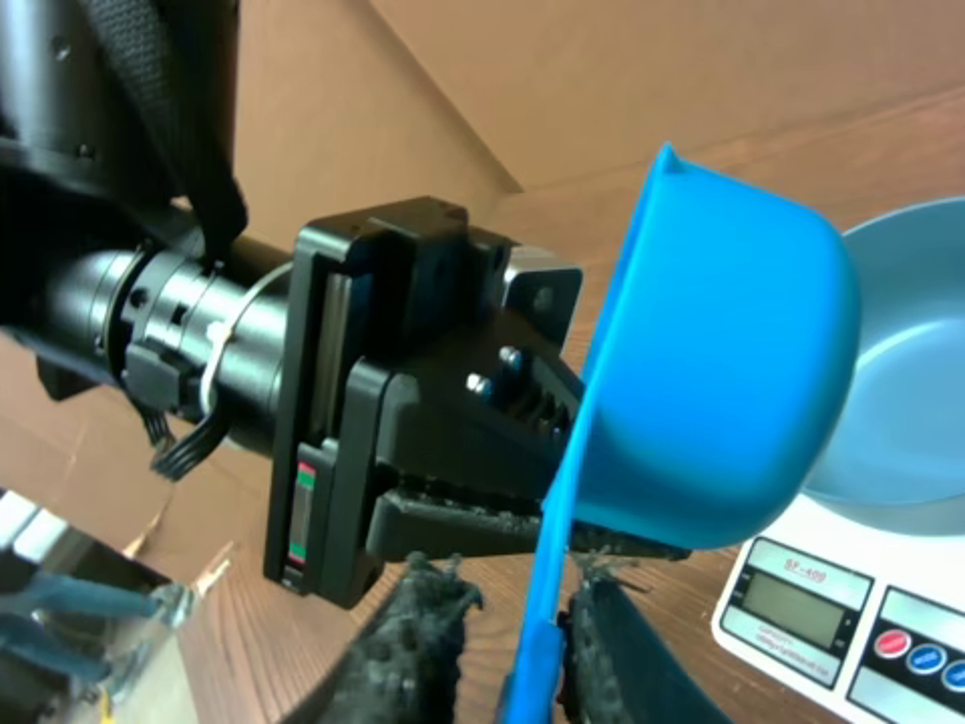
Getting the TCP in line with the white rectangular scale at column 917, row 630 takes 7 inches to the right and 6 inches down.
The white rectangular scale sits 11 inches from the camera.
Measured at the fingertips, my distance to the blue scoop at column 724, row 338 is 2 inches.
